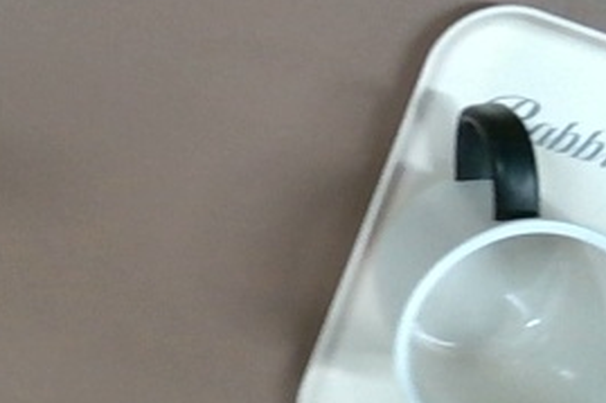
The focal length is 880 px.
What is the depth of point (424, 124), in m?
0.371
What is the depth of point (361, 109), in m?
0.376
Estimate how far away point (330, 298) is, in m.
0.394
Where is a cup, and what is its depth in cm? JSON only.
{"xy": [532, 338], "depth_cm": 38.8}
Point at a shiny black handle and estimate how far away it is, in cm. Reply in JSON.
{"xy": [492, 140], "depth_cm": 30.3}
